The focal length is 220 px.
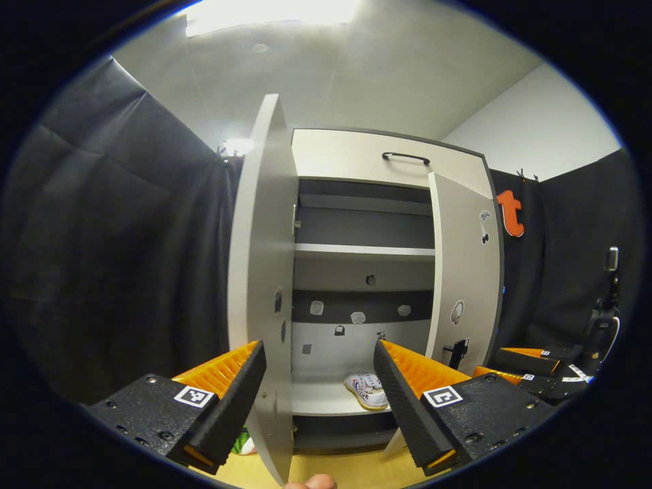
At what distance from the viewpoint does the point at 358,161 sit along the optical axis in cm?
41.9

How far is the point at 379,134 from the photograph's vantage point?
1.407ft

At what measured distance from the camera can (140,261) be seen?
1.406ft

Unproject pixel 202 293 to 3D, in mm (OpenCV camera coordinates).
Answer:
(-504, 228, 767)

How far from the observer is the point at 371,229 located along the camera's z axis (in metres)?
0.65

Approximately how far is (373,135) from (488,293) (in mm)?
455

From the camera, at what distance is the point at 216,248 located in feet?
2.89

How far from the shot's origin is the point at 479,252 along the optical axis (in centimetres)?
33.1

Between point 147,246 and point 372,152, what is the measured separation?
2.119 feet

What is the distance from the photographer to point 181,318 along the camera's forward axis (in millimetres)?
627

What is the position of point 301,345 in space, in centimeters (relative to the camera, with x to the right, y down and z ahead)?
(-7.5, 35.4, 60.3)

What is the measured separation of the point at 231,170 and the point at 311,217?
65.3cm

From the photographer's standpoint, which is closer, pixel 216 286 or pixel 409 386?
pixel 409 386

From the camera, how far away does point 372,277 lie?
0.64 meters

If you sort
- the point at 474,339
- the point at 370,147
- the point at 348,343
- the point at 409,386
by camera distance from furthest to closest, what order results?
the point at 348,343, the point at 370,147, the point at 474,339, the point at 409,386

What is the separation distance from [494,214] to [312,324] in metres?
0.60

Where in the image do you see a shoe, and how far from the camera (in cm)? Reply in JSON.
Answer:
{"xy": [367, 390], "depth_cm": 41.1}

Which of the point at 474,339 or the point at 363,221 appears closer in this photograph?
the point at 474,339
